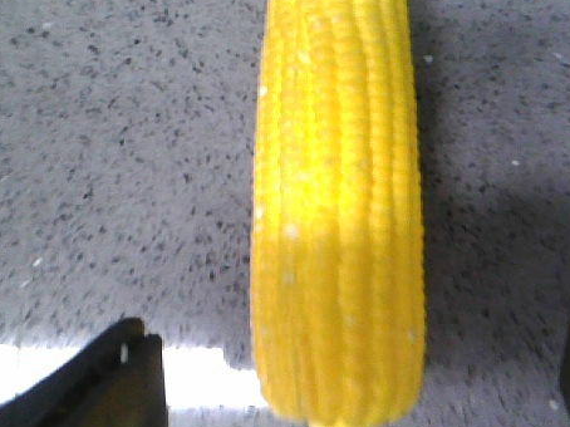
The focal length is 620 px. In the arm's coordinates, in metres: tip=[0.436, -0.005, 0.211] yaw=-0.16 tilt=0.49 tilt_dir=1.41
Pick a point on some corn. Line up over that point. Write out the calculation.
Corn: pixel (337, 304)
Going straight down, the gripper lands at: (363, 332)
Gap right in the picture ~ -0.007 m
Gap up in the picture ~ 0.007 m
Picture right, in the arm's axes = (cos(yaw), sin(yaw)) = (cos(-0.16), sin(-0.16)) = (0.987, -0.159)
Picture up, in the arm's axes = (-sin(yaw), cos(yaw)) = (0.159, 0.987)
Move = gap right * picture right + gap up * picture up = -0.007 * (0.987, -0.159) + 0.007 * (0.159, 0.987) = (-0.006, 0.008) m
Target = tip + move = (0.436, -0.005) + (-0.006, 0.008) = (0.430, 0.003) m
Length of the move = sqrt((-0.006)**2 + 0.008**2) = 0.010 m
Lined up to begin with (within 0.02 m)? 0.010 < 0.02, so yes
